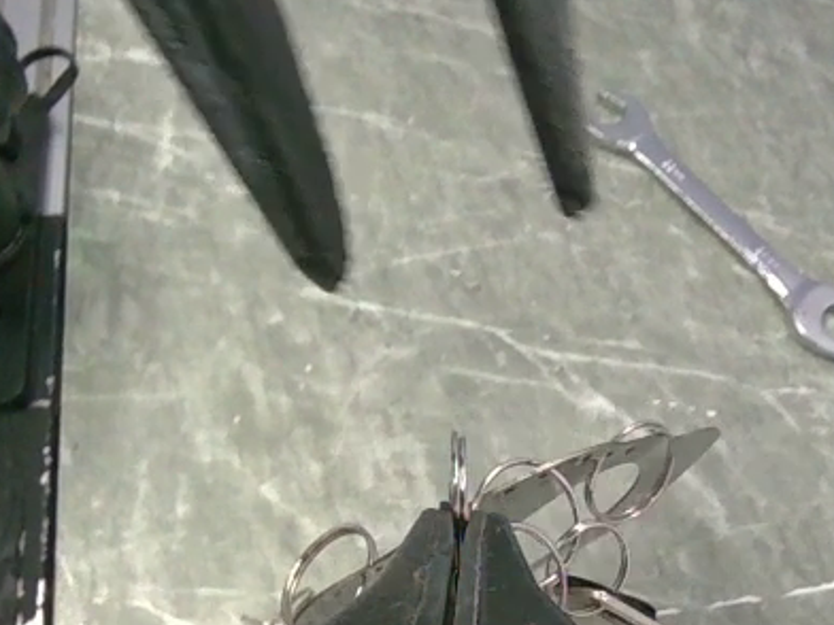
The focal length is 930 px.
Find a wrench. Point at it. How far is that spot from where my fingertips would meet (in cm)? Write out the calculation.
Where the fingertips would meet: at (468, 535), depth ≈ 14.9 cm
Wrench: at (809, 296), depth ≈ 53.1 cm
Ahead = object depth − fingertip depth = 53.1 − 14.9 = 38.2 cm
Right of the fingertips ≈ 18.2 cm
Down from the fingertips ≈ -8.9 cm
Total distance = √(ahead² + right² + down²) = √(38.2² + 18.2² + (-8.9)²) = 43.2 cm
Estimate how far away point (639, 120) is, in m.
0.580
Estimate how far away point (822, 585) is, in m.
0.450
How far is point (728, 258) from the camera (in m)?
0.542
